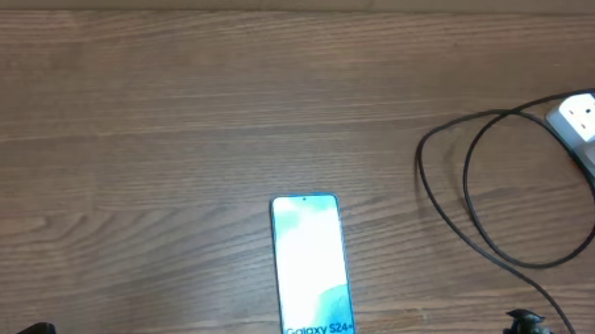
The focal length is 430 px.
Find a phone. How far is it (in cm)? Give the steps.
Position in the image: (312, 275)
Edges: (277, 272), (345, 265)
Span in the image = √((345 − 277)² + (272 − 265)²) = 68 px
Physical span ≈ 7.4 cm
Depth = focal length × physical span / span in the image = 430 × 7.4 / 68 = 46.8 cm
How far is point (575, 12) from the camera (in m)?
0.622
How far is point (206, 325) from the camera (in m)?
0.431
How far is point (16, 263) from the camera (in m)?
0.421
